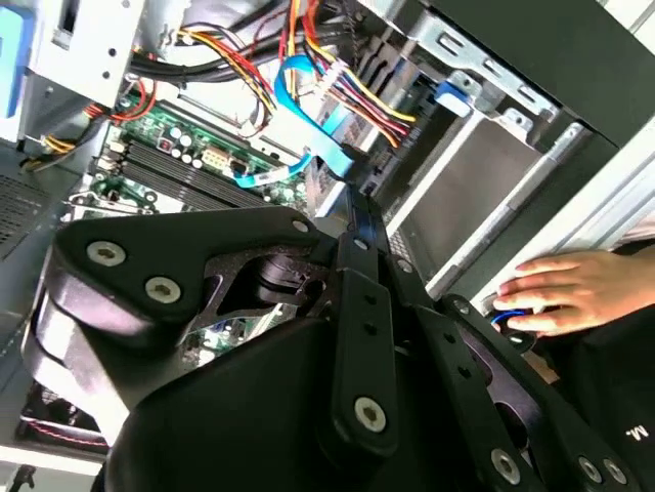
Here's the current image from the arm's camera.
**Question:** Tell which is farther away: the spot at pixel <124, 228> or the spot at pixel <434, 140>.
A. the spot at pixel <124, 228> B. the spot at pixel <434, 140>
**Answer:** B. the spot at pixel <434, 140>

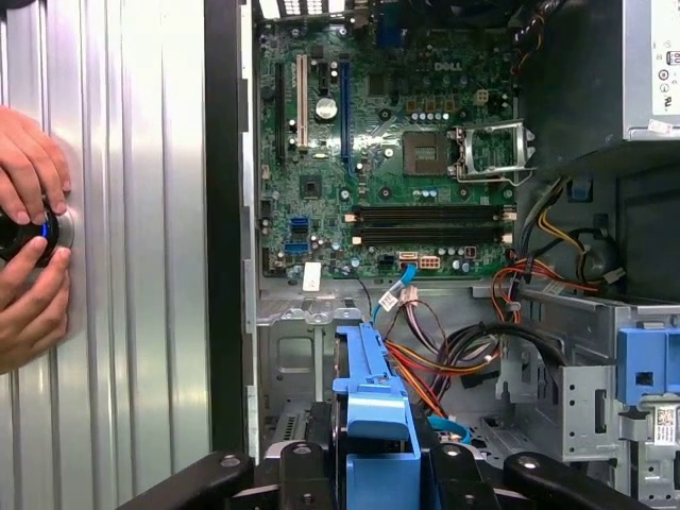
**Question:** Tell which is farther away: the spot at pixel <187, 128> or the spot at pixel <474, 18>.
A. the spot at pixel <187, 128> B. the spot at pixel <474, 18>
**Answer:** A. the spot at pixel <187, 128>

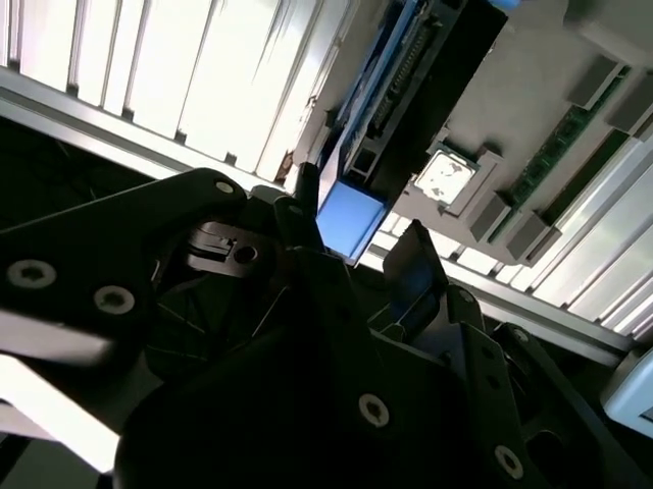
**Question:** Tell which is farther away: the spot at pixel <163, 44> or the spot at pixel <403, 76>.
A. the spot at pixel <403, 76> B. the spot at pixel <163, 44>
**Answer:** B. the spot at pixel <163, 44>

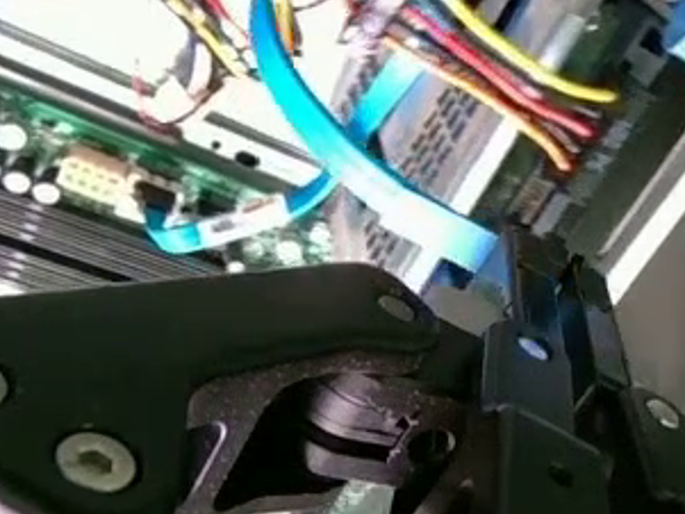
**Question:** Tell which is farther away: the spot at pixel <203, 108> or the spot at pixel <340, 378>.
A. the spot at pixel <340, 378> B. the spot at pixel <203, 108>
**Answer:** B. the spot at pixel <203, 108>

